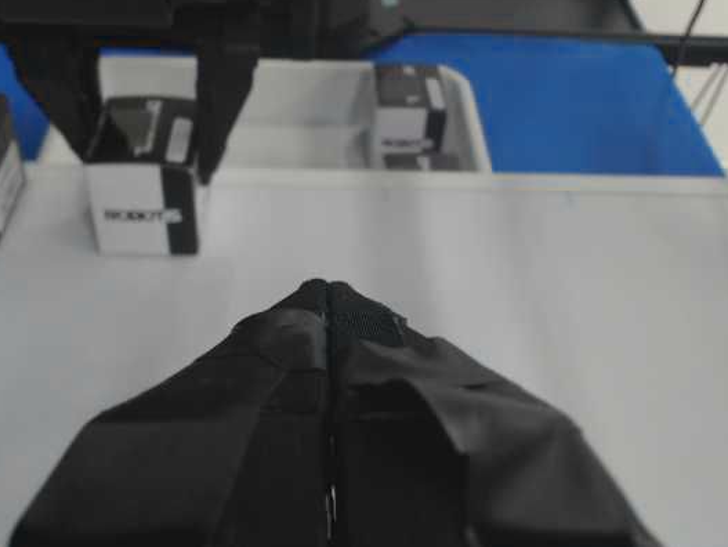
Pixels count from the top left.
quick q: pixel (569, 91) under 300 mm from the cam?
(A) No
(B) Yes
A
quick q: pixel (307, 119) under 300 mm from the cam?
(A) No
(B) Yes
A
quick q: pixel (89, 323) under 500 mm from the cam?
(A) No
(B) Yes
B
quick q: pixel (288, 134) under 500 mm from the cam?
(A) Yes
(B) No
B
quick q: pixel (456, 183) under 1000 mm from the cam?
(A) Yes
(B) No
A
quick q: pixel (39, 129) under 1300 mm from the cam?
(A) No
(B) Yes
B
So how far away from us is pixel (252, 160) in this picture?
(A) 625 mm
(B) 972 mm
A
